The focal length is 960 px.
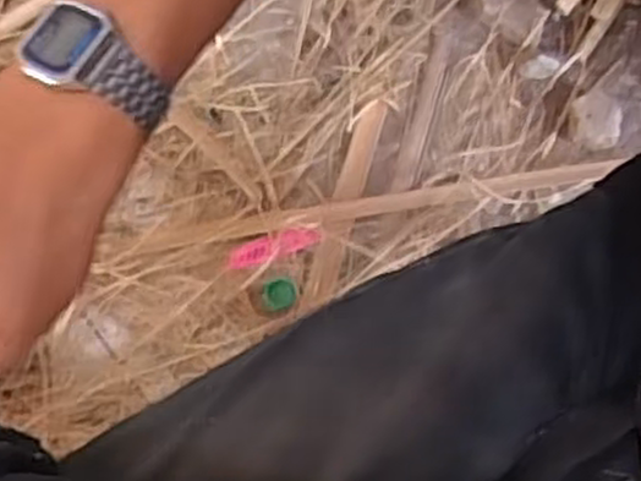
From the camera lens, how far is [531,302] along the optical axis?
18.92 inches

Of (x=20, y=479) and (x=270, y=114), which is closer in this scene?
(x=20, y=479)

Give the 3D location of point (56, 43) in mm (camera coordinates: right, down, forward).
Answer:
(-94, -70, 340)

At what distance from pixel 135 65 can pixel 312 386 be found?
0.634 ft

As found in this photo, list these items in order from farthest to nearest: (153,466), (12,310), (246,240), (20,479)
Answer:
(246,240), (153,466), (20,479), (12,310)

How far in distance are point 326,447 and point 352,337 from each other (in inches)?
2.51

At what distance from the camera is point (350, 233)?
909 millimetres

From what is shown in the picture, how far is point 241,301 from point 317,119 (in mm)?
199

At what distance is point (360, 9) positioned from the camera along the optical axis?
0.993 meters

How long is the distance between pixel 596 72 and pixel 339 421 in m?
0.664

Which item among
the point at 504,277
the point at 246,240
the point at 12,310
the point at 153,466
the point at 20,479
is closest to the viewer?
the point at 12,310

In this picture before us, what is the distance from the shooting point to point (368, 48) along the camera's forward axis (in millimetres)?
982

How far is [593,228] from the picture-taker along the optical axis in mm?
516

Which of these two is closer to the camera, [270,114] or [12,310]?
[12,310]

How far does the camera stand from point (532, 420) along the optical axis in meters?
0.489

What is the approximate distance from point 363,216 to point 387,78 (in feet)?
0.502

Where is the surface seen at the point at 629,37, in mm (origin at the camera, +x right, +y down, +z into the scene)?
(316, -208, 1000)

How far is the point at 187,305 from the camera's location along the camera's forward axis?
2.922 ft

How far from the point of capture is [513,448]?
1.596ft

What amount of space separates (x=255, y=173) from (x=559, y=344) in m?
0.483

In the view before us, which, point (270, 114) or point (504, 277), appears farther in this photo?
point (270, 114)

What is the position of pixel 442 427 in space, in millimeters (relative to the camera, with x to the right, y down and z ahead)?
(59, 91, 469)

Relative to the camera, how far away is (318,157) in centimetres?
94.2
